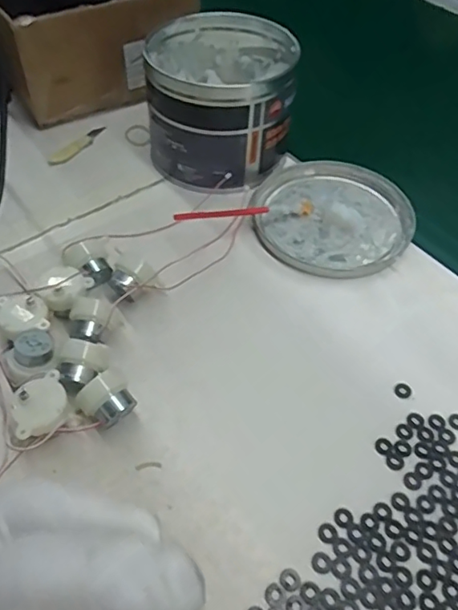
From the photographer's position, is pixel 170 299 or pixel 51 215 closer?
pixel 170 299

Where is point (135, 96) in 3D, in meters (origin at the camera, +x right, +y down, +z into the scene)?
(-0.098, -0.217, 0.557)

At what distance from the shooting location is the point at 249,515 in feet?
1.013

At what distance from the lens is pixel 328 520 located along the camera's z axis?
12.12 inches

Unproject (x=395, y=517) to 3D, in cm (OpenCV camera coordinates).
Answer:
(9.3, 11.8, 31.0)

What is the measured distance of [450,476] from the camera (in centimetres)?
32.6

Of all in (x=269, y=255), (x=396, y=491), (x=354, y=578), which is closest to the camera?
(x=354, y=578)

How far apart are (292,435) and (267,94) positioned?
0.258 m

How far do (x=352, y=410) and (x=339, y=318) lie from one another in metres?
0.074

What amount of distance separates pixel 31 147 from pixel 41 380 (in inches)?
10.91

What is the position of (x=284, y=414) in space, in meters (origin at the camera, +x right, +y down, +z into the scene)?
(0.035, 0.070, 0.351)

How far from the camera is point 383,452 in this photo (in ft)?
1.097

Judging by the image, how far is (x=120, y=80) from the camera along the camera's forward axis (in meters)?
0.539

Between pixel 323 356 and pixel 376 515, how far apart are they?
109mm

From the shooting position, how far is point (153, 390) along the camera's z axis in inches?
13.90

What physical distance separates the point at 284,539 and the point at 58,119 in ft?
1.436

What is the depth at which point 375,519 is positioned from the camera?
0.309 meters

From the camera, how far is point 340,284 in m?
0.419

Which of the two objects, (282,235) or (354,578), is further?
(282,235)

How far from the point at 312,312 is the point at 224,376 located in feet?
0.279

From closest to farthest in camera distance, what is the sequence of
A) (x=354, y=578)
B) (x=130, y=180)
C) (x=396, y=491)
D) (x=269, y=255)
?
(x=354, y=578) → (x=396, y=491) → (x=269, y=255) → (x=130, y=180)

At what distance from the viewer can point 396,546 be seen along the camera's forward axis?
0.987 feet

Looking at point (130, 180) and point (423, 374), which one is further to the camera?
point (130, 180)
